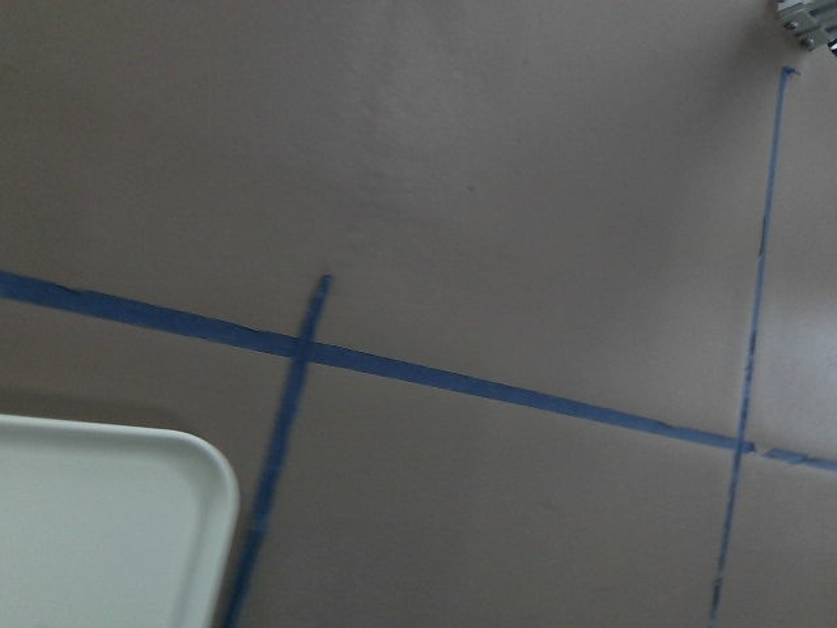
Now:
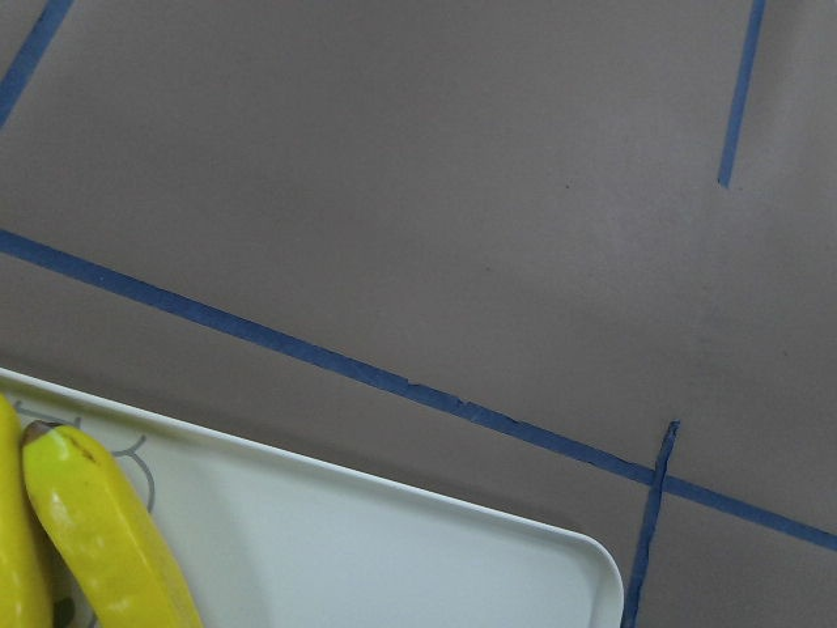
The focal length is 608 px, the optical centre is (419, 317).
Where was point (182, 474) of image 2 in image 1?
out of view
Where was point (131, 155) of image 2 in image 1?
out of view
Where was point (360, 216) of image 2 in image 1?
out of view
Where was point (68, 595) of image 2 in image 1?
out of view
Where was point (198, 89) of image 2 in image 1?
out of view
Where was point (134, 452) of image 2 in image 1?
out of view
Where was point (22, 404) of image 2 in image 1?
out of view
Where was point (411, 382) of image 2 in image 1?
out of view
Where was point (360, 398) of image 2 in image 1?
out of view
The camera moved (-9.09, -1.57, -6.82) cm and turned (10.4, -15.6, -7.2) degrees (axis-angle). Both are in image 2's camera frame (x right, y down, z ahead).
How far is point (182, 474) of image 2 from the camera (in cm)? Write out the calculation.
Same point in image 1: out of view, so can't triangulate
Depth ≈ 28.5 cm
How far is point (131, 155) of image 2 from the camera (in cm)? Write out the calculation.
Same point in image 1: out of view, so can't triangulate
Depth ≈ 30.2 cm
